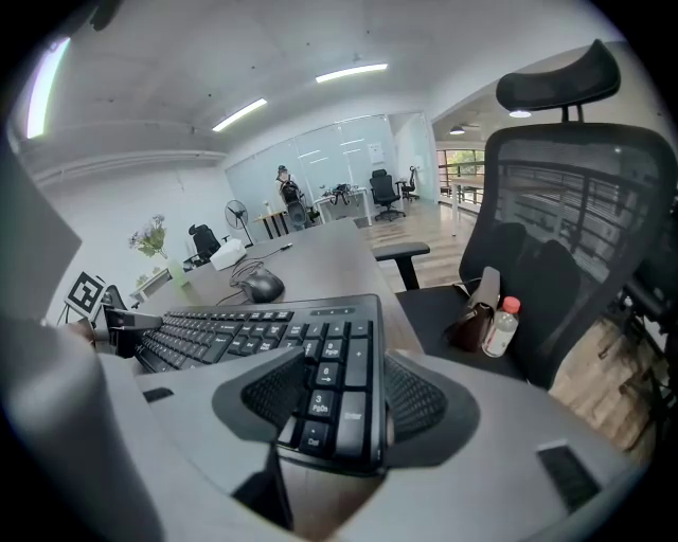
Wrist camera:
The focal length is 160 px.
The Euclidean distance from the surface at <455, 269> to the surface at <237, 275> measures 1.52 m.
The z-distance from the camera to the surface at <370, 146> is 2.84 m.
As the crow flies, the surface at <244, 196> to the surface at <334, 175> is 2.28 m.
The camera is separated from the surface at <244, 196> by 3.40 m.
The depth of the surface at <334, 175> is 3.16 m.
